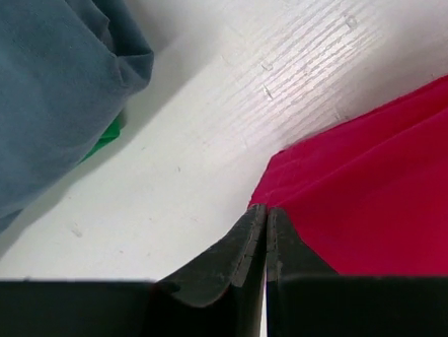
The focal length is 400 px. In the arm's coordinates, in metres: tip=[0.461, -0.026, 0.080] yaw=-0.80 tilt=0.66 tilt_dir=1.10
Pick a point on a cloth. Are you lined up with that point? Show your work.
Cloth: pixel (56, 51)
Going straight down, the gripper lands at: (299, 173)
Error right in the image ≈ -0.071 m
Error up in the image ≈ 0.059 m
Image right, in the arm's axes = (cos(yaw), sin(yaw)) = (cos(-0.80), sin(-0.80)) = (0.697, -0.717)
Image up, in the arm's axes = (-sin(yaw), cos(yaw)) = (0.717, 0.697)
Move = error right × image right + error up × image up = -0.071 × (0.697, -0.717) + 0.059 × (0.717, 0.697) = (-0.007, 0.092) m
Target = tip + move = (0.461, -0.026) + (-0.007, 0.092) = (0.454, 0.066) m
Length of the move = √((-0.007)² + 0.092²) = 0.092 m
Lined up (within 0.02 m)? 0.092 ≥ 0.02, so no
